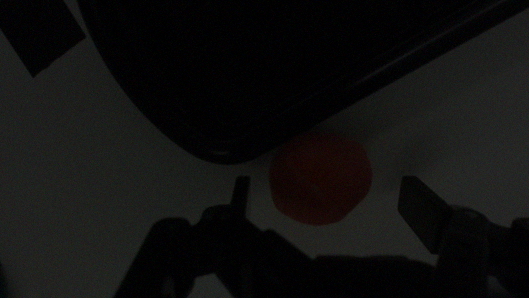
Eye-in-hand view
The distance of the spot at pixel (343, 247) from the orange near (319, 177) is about 0.081 metres.
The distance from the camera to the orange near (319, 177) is 0.134 metres.
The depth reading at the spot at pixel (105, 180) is 0.213 metres.
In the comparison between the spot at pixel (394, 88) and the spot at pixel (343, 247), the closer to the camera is the spot at pixel (394, 88).
